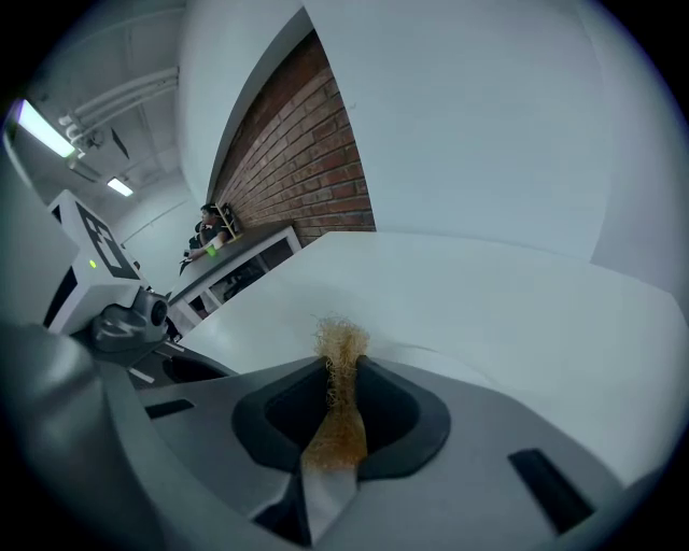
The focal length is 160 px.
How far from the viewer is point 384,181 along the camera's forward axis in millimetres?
281

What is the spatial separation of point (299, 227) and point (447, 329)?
0.945 meters

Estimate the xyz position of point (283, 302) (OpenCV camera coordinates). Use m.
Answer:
(-0.098, 0.046, 0.241)

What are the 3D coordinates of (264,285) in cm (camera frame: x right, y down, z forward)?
(-16.6, 2.5, 30.6)

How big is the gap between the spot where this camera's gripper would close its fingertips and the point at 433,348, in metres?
0.085

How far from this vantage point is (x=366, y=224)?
61.8 centimetres

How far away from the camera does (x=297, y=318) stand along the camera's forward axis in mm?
207

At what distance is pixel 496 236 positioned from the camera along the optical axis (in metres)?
0.196

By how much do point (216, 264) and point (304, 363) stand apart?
88.1 centimetres

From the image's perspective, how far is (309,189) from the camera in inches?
27.41

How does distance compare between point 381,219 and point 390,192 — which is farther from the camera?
point 381,219

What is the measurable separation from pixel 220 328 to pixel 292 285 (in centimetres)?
15.4

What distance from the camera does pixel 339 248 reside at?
1.117ft

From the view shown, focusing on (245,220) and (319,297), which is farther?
(245,220)

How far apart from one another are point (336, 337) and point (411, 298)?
0.114m

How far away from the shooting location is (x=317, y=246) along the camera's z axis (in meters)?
0.383

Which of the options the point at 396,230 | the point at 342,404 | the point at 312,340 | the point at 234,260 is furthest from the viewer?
the point at 234,260

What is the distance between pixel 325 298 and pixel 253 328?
11.7cm

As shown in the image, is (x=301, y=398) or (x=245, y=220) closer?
(x=301, y=398)

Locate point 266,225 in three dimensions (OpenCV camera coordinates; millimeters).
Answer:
(-591, -352, 1098)

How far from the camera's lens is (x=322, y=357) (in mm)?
94

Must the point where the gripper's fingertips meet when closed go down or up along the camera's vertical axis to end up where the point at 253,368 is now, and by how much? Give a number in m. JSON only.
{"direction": "down", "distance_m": 0.058}

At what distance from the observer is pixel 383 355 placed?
134 mm

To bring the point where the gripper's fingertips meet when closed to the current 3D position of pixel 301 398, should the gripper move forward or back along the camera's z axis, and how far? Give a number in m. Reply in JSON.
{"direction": "back", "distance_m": 0.038}

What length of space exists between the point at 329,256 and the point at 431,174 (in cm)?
23.3

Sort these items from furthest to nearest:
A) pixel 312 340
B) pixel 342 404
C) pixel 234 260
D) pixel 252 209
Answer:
pixel 252 209
pixel 234 260
pixel 312 340
pixel 342 404

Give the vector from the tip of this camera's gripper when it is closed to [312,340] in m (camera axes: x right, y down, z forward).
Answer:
(-0.031, 0.022, 0.063)
